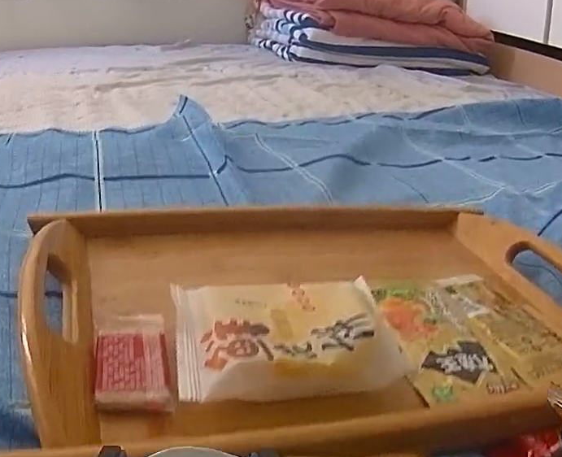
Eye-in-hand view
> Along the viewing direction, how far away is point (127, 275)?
37.5 cm
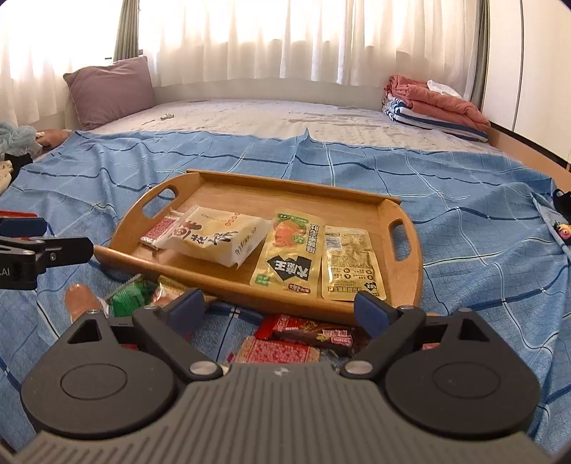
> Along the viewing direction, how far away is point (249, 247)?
27.7 cm
